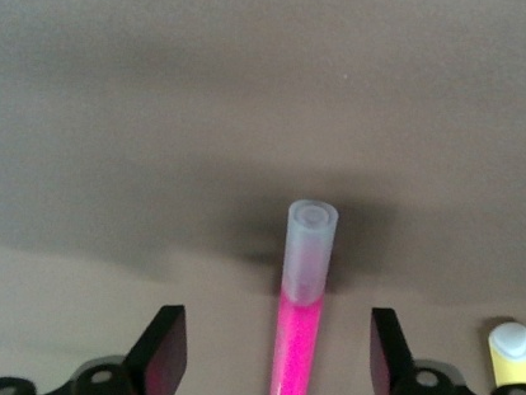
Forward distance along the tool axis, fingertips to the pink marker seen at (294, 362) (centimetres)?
2.7 cm from the fingertips.
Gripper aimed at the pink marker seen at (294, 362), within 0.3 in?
nope
